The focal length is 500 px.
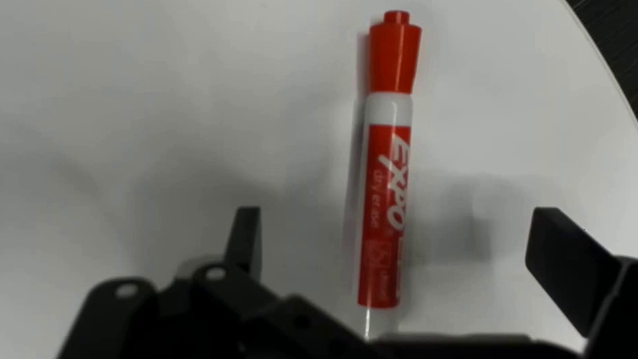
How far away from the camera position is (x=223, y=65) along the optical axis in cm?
17.6

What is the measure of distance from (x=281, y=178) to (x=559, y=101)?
0.109 meters

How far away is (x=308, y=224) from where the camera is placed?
0.186m

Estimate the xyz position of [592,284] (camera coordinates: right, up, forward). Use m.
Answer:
(0.069, -0.027, 0.130)

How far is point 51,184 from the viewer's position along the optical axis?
17.3 cm

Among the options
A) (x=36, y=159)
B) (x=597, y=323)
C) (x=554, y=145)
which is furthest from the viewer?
(x=554, y=145)

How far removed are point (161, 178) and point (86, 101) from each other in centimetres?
3.7

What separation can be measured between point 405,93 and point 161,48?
0.087m

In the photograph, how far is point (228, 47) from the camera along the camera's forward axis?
6.90 inches

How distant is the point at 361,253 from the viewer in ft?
0.575

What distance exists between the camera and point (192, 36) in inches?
6.82

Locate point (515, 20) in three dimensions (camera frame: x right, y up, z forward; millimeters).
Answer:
(73, 59, 186)

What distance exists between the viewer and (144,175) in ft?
0.579

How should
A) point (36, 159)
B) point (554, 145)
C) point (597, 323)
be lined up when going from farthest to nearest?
point (554, 145) → point (36, 159) → point (597, 323)

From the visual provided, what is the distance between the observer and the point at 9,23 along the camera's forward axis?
0.165 metres

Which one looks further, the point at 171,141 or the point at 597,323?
the point at 171,141

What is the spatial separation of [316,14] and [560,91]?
0.096 m

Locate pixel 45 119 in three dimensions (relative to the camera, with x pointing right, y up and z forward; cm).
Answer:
(-9.6, 2.1, 17.0)

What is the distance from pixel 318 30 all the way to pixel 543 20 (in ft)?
0.276

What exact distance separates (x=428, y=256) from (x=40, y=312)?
5.69 inches

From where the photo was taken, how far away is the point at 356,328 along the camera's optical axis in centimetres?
18.1

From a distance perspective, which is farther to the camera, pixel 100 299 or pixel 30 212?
pixel 30 212
